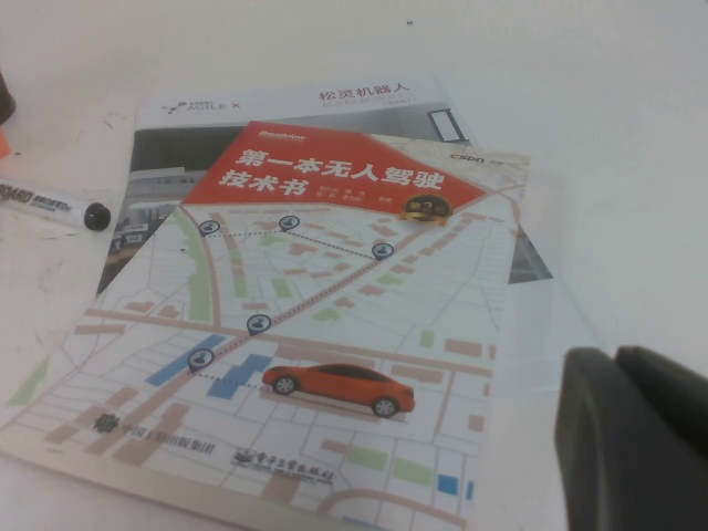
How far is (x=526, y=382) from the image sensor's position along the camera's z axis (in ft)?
0.918

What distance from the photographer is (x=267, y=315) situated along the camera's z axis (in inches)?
11.87

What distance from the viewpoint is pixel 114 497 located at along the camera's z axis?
0.246 meters

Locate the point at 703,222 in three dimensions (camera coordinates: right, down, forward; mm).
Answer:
(190, -27, 359)

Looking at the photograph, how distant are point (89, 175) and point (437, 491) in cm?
29.7

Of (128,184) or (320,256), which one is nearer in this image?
(320,256)

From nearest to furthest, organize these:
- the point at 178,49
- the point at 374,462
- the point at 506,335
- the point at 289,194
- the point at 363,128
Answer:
1. the point at 374,462
2. the point at 506,335
3. the point at 289,194
4. the point at 363,128
5. the point at 178,49

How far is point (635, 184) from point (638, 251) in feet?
0.207

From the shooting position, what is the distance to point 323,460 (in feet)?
0.804

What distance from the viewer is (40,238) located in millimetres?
373

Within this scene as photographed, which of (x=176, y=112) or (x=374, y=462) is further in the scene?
(x=176, y=112)

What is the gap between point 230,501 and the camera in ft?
0.773

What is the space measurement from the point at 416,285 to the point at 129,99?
29.5cm

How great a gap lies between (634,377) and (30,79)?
0.549 meters

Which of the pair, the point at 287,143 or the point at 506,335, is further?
the point at 287,143

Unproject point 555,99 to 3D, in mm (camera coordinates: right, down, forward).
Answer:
(147, -122, 471)

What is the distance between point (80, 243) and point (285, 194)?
0.380 ft

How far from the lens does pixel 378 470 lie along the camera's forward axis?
0.794ft

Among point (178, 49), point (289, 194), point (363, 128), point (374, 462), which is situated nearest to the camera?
point (374, 462)

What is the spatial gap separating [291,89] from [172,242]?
0.201 m

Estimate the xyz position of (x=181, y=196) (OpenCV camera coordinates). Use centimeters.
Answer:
(-9.5, -4.5, 39.1)

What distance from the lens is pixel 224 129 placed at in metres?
0.450

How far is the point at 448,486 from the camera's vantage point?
23.8cm
